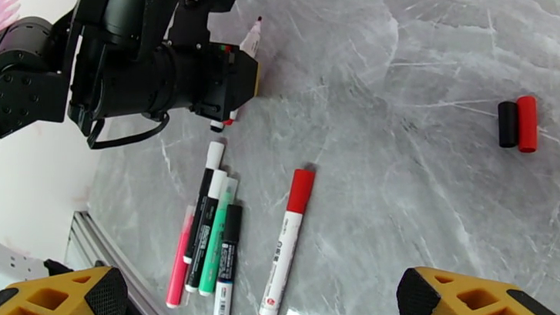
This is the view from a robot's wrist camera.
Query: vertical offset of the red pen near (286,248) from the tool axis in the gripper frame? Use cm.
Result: Down by 13 cm.
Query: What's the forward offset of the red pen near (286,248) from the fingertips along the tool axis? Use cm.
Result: 13 cm.
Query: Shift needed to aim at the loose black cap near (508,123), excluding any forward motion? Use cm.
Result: Right by 17 cm; up by 1 cm.
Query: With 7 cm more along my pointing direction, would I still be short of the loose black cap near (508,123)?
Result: Yes.
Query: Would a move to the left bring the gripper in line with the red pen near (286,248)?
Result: No.
